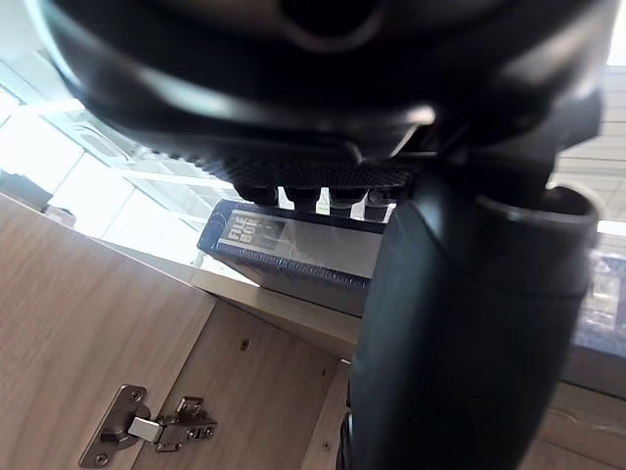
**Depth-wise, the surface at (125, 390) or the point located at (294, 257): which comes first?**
The point located at (294, 257).

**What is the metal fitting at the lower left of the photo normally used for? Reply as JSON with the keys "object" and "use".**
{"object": "cabinet hinge", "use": "attaching a door to a cabinet so it can swing open and closed"}

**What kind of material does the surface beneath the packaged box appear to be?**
Light wood or wood-look board

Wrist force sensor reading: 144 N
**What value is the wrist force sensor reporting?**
144 N

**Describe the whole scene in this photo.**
A large black device, seen very close up, blocks much of the view of a light wood-look cabinet with an open door and a metal hinge. A dark blue box labelled "FILE BOX" rests on top of the cabinet, with another wrapped item at the right edge. Behind them is a bright indoor space with a pale ceiling and bright windows or light panels.

